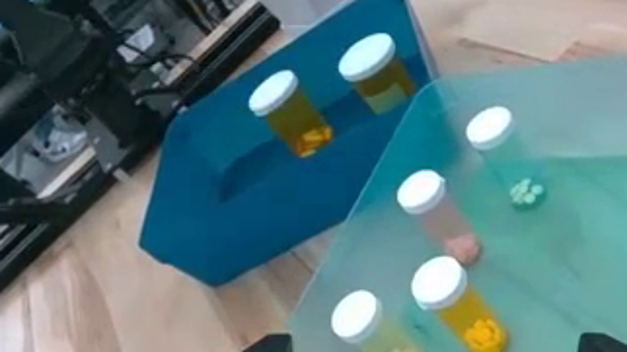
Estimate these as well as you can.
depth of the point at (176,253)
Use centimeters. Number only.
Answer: 48.5
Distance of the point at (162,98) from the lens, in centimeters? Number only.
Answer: 81.2
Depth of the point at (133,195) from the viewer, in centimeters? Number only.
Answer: 74.7
